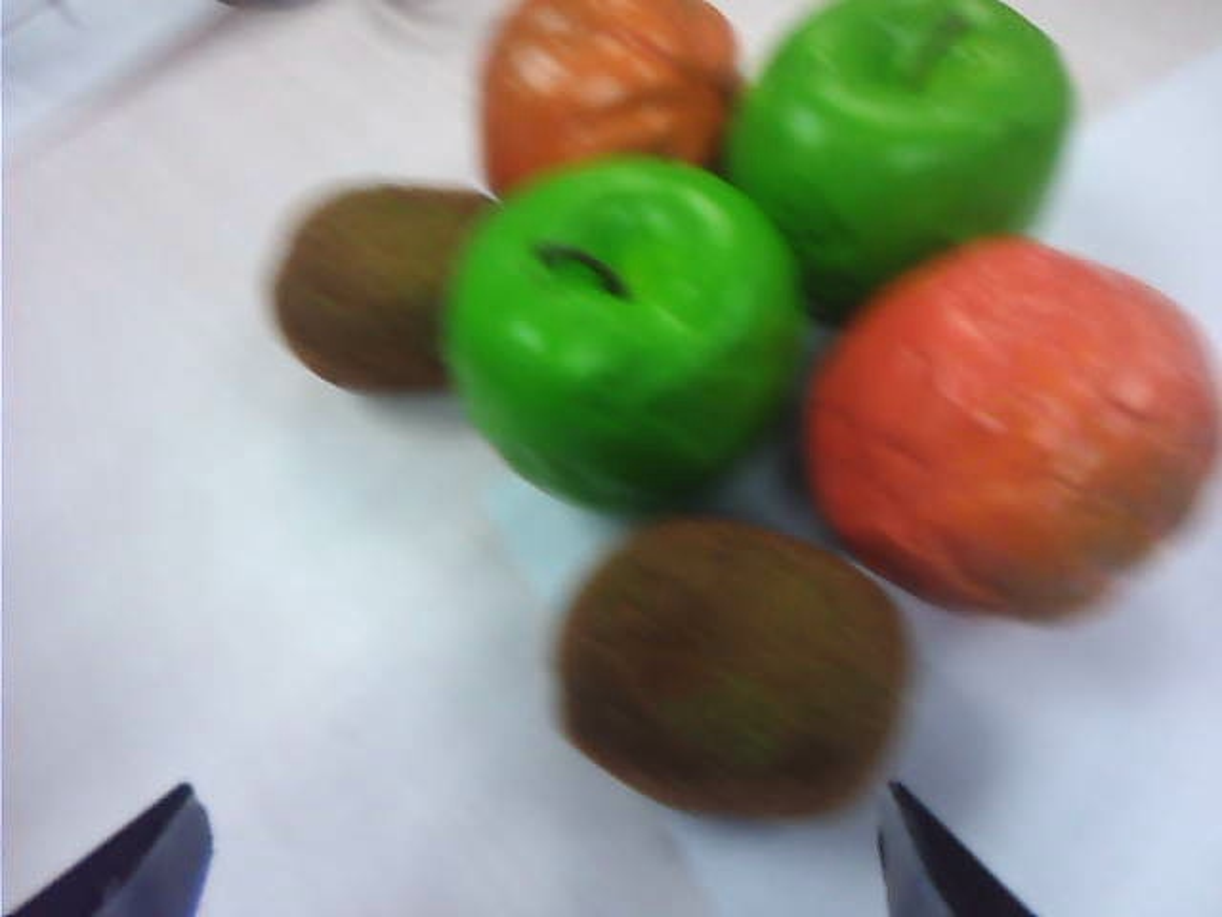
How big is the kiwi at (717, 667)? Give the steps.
Actual size ≈ 6.2 cm
Edges: (568, 617), (894, 726)
Size in the image = sqrt((894 - 568)^2 + (726 - 617)^2) = 344 px
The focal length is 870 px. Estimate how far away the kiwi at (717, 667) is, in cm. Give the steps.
Distance = focal length * actual size / size in the image = 870 * 6.2 / 344 = 15.7 cm
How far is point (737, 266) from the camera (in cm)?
17.4
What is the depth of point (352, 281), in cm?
22.0
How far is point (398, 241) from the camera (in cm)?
22.0
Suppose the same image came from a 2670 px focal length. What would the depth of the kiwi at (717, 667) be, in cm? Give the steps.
Distance = focal length * actual size / size in the image = 2670 * 6.2 / 344 = 48.1 cm
